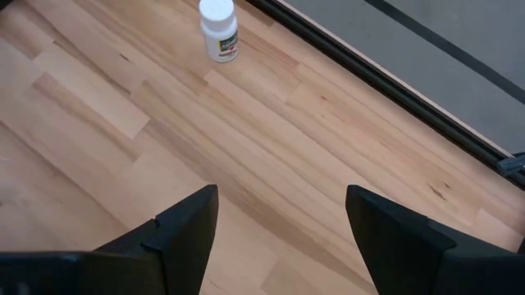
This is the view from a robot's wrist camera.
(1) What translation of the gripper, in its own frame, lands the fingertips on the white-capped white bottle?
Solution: Should be 0.066 m left, 0.083 m up and 0.285 m forward.
